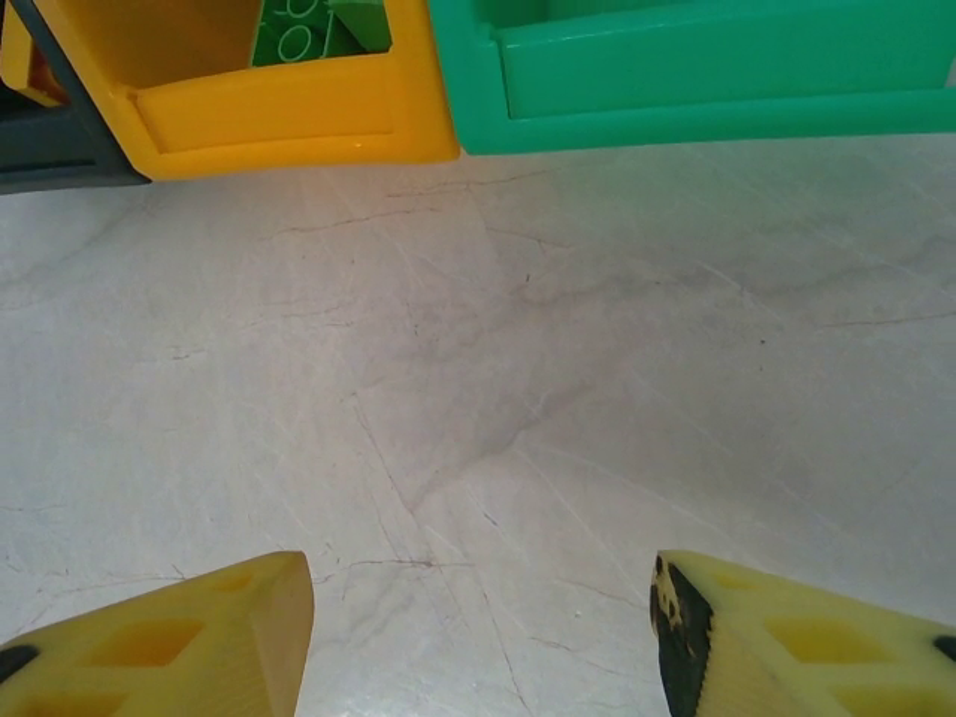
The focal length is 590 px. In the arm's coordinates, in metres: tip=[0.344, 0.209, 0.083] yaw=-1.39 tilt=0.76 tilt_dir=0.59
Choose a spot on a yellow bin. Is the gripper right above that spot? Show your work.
Yellow bin: at (171, 81)
Going straight down, the gripper lands at: (573, 545)
Gap right in the image: about -0.120 m
Gap up in the image: about 0.150 m
Image right, in the arm's axes = (cos(yaw), sin(yaw)) = (cos(-1.39), sin(-1.39)) = (0.180, -0.984)
Image up, in the arm's axes = (-sin(yaw), cos(yaw)) = (0.984, 0.180)
Move = gap right * image right + gap up * image up = -0.120 * (0.180, -0.984) + 0.150 * (0.984, 0.180) = (0.126, 0.145) m
Target = tip + move = (0.344, 0.209) + (0.126, 0.145) = (0.470, 0.354) m
Distance to move = sqrt(0.126^2 + 0.145^2) = 0.192 m
Lined up (within 0.02 m)? 0.192 >= 0.02, so no
